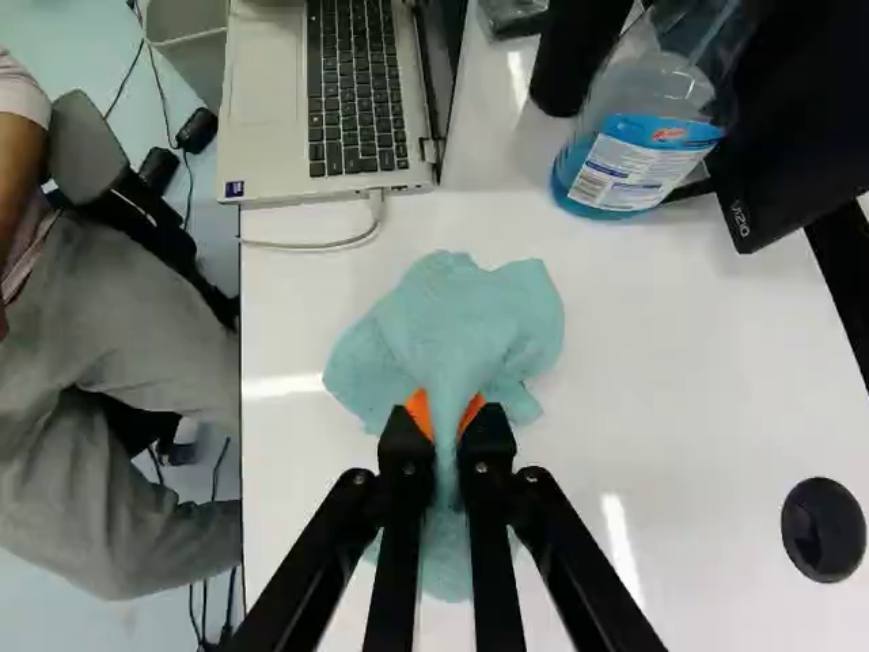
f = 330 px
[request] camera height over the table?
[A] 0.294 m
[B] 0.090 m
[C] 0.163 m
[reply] A
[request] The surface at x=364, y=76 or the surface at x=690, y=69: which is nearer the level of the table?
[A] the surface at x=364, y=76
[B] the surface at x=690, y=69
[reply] A
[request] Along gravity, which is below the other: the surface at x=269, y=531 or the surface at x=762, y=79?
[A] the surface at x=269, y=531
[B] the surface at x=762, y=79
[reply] A
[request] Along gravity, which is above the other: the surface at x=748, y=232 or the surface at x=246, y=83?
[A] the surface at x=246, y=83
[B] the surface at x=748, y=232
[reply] B
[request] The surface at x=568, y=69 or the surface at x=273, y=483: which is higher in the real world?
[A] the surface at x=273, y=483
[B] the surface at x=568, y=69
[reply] B
